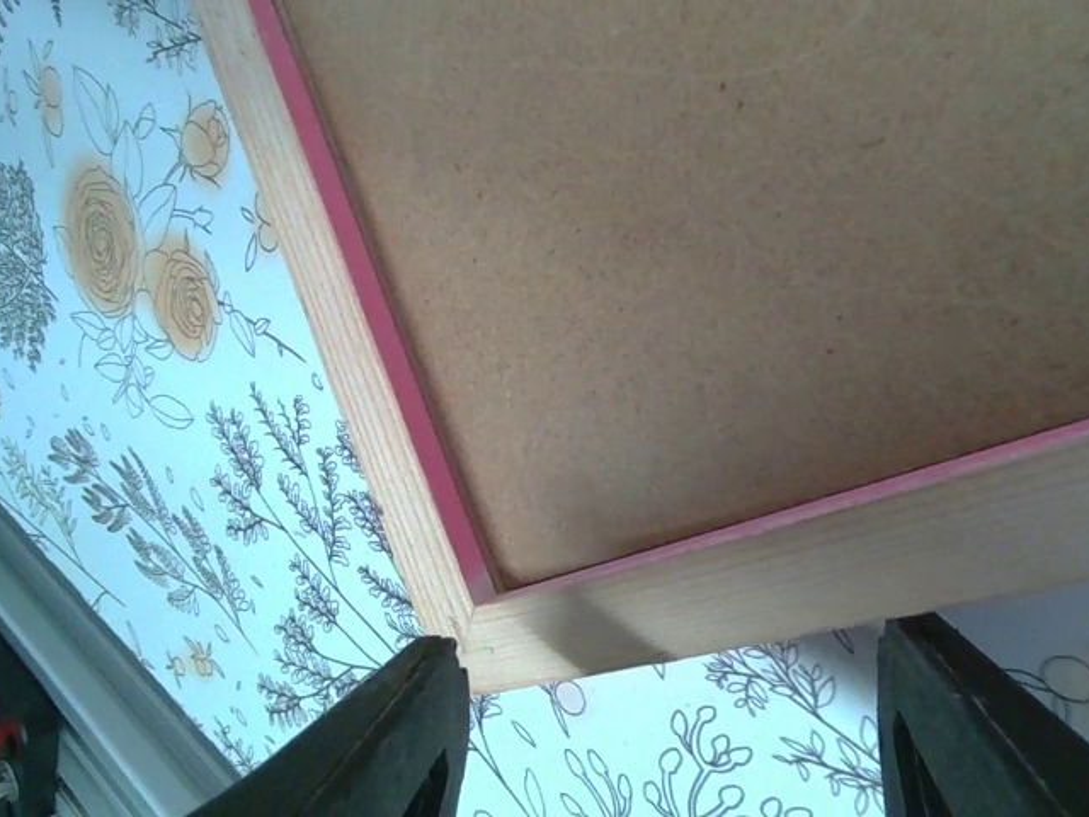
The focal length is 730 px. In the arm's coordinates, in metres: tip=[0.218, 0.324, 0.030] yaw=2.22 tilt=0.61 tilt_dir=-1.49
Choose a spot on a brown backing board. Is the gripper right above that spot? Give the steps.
Brown backing board: pixel (810, 242)
Spot straight below the gripper: (662, 657)
Offset right in the picture ≈ 0.020 m
Offset up in the picture ≈ 0.055 m
Picture right, in the arm's axes = (cos(yaw), sin(yaw)) = (cos(2.22), sin(2.22)) = (-0.605, 0.797)
Picture up, in the arm's axes = (-sin(yaw), cos(yaw)) = (-0.797, -0.605)
Move = offset right · picture right + offset up · picture up = 0.020 · (-0.605, 0.797) + 0.055 · (-0.797, -0.605) = (-0.056, -0.017) m
New position = tip + move = (0.218, 0.324) + (-0.056, -0.017) = (0.162, 0.307) m
Length of the move = √((-0.056)² + (-0.017)²) = 0.059 m
Lined up (within 0.02 m)? 0.059 ≥ 0.02, so no
